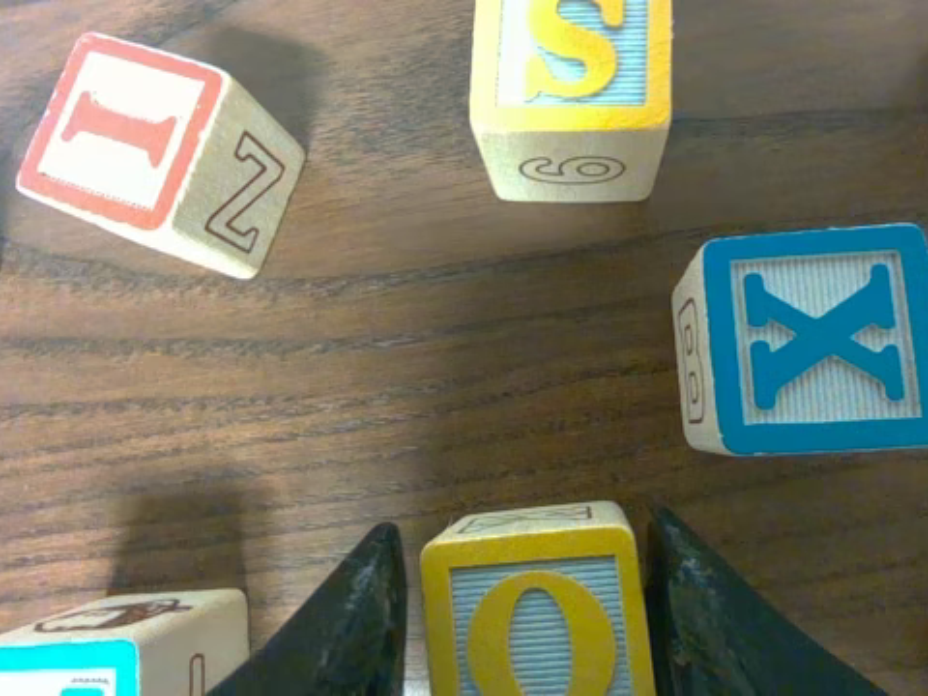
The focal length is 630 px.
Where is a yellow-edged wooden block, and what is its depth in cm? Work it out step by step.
Location: (534, 592)
Edge pixels: (425, 614), (641, 596)
Size in the image = √((641 - 425)² + (614 - 596)²) = 217 px
Actual size ≈ 2.9 cm
Distance from the camera = focal length × actual size / size in the image = 630 × 2.9 / 217 = 8.4 cm
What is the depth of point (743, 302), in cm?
8.6
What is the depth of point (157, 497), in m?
0.124
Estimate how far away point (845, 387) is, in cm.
8.3
